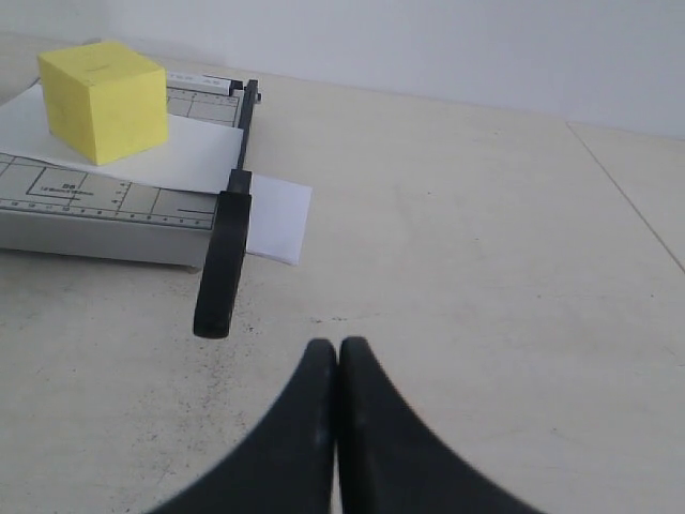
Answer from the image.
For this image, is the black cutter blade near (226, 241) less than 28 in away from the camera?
Yep

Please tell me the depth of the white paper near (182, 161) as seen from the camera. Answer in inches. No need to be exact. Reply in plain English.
Looking through the camera, the white paper near (182, 161) is about 16 in away.

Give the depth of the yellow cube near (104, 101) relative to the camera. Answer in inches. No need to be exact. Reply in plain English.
In this image, the depth of the yellow cube near (104, 101) is roughly 14 in.

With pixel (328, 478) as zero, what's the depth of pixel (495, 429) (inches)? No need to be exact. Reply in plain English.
The additional distance from the camera to pixel (495, 429), beyond pixel (328, 478), is 9 in.

